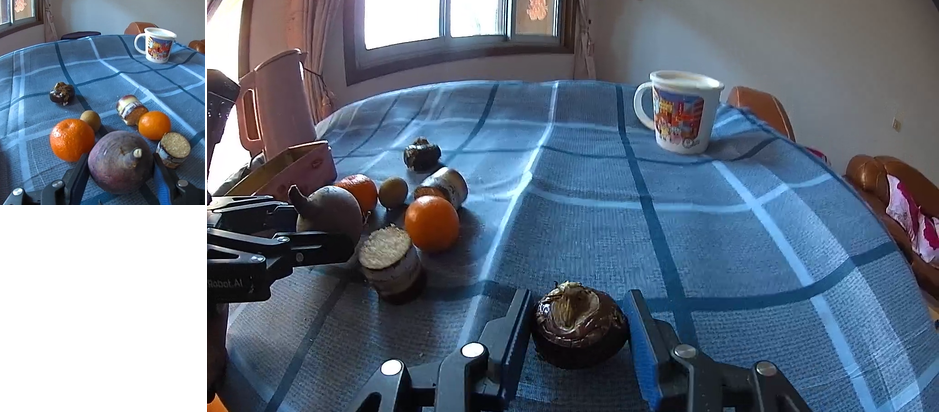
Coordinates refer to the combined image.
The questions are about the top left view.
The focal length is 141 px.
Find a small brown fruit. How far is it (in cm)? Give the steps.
Position in the image: (91, 120)
Edge pixels: (84, 111), (100, 127)
Apparent size = √((100 - 84)² + (127 - 111)²) = 23 px
True size ≈ 2.7 cm
Depth = focal length · true size / apparent size = 141 · 2.7 / 23 = 16.6 cm
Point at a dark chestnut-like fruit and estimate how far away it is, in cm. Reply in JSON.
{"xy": [62, 95], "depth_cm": 19.6}
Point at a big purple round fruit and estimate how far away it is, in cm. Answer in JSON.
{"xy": [120, 162], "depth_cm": 8.8}
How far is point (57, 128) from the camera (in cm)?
13.1
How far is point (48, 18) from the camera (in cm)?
155.6
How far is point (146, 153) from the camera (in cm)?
9.9
